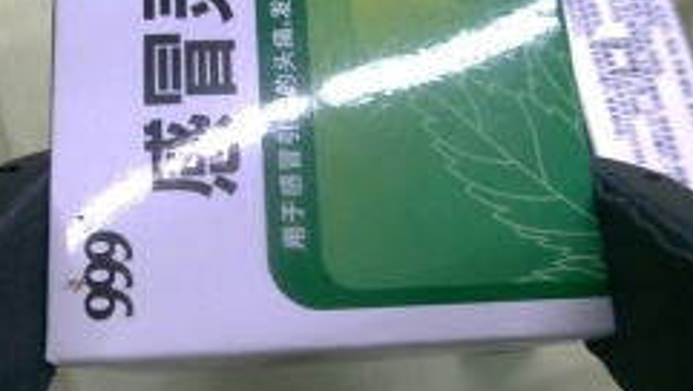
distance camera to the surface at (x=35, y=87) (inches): 8.4
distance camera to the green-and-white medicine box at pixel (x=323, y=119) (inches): 3.2
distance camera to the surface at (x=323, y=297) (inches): 2.9
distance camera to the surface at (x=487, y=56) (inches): 3.4
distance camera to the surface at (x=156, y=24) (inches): 3.2
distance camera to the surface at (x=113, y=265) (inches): 2.8
